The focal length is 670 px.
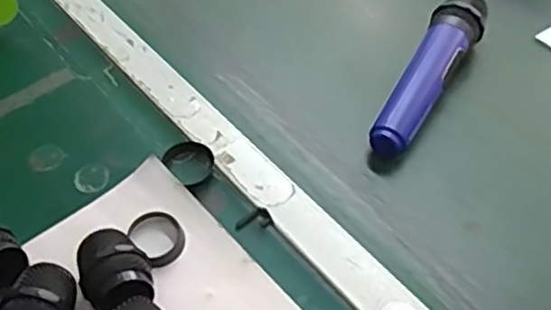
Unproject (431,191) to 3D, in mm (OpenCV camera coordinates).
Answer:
(123, 29, 554)

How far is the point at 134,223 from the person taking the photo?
50.2cm

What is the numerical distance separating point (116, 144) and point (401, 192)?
0.792 ft

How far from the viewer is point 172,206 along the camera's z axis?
0.52 metres

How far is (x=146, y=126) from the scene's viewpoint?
0.58 m

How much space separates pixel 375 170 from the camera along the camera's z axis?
57.0 cm

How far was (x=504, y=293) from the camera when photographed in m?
0.49

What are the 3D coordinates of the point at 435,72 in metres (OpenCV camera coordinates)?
(0.139, -0.072, 0.603)

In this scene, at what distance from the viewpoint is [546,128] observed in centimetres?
61.4

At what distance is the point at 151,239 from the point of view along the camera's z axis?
49.1 centimetres

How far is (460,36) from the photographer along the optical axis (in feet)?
2.08

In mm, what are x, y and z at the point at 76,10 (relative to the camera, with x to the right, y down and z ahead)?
(-209, -151, 683)

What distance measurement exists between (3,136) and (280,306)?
0.29 m

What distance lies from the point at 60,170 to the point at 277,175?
0.595 ft

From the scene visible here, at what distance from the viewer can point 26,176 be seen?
0.54 metres

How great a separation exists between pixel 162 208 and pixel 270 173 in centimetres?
9.5

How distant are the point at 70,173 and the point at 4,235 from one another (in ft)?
0.33
